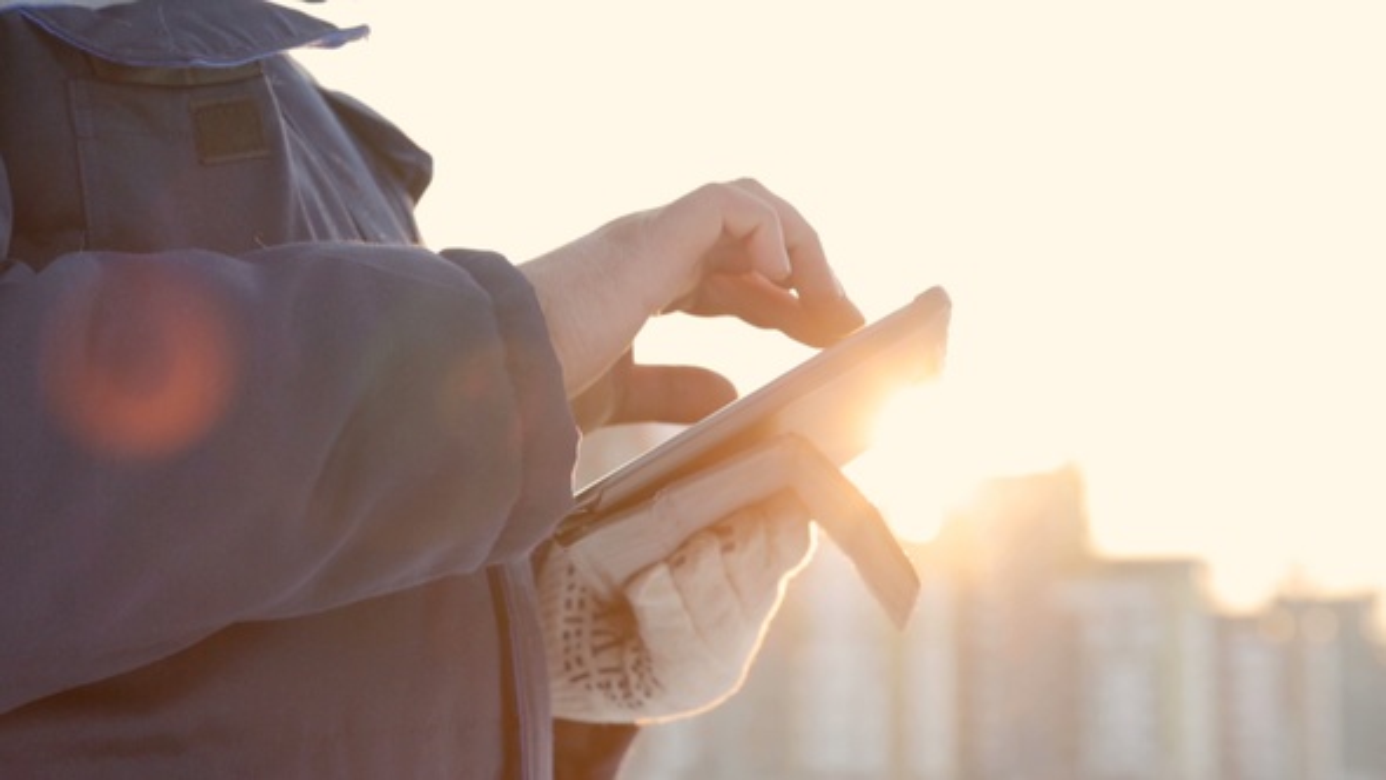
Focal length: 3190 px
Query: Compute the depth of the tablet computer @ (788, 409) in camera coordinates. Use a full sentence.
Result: Measured from the camera, the tablet computer @ (788, 409) is 1512 millimeters away.
